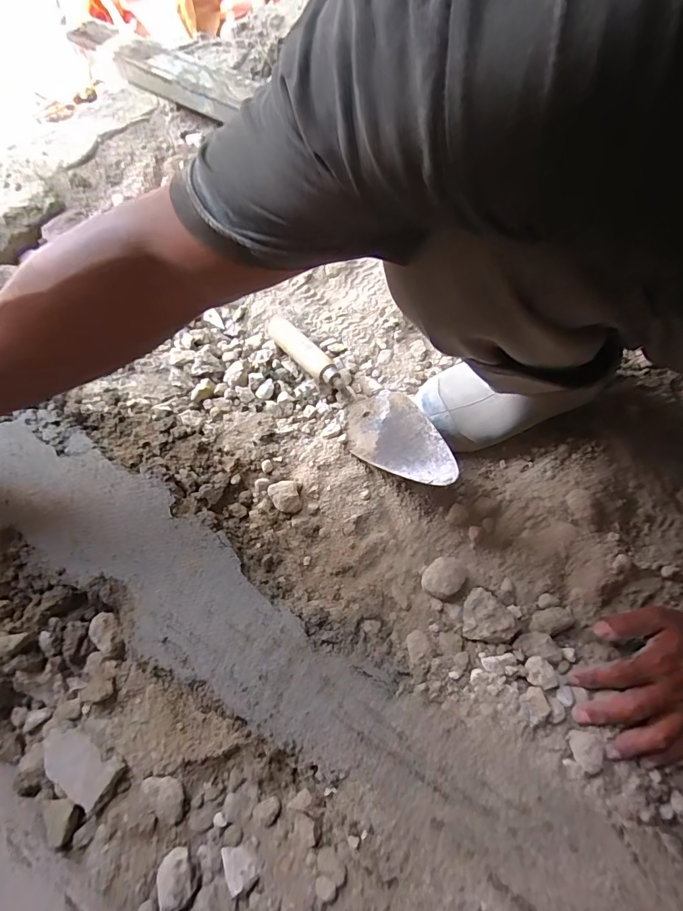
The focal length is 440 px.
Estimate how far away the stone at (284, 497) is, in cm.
48.5
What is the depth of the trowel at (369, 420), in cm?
52.5
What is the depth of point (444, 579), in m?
0.448
